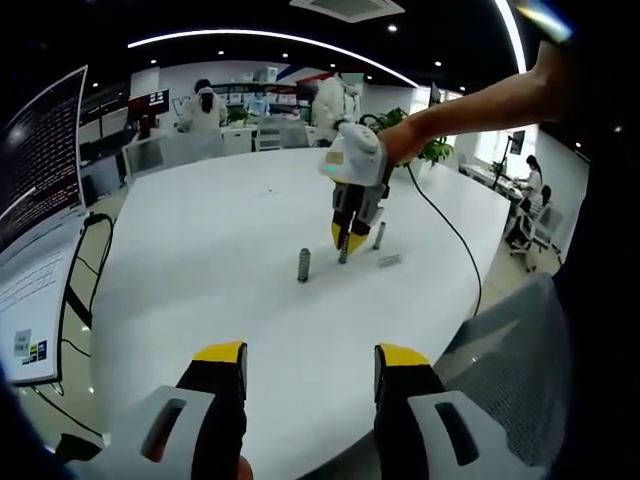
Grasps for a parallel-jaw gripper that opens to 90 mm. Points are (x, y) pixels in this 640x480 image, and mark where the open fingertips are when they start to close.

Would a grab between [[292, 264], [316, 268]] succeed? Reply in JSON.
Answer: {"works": true}

